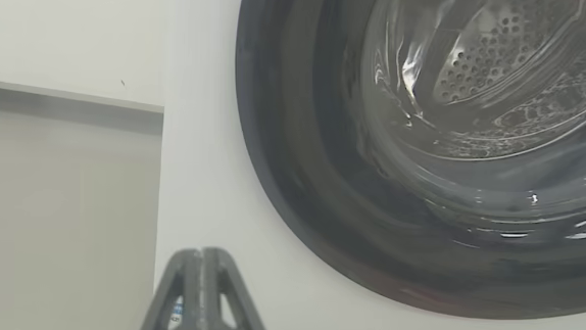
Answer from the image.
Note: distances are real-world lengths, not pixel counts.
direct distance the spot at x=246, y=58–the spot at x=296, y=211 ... 14.2 cm
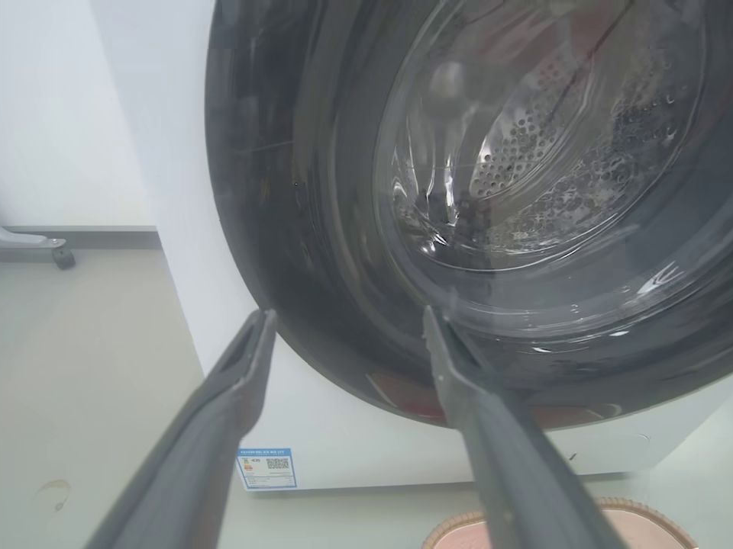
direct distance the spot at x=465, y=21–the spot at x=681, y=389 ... 34.1 cm
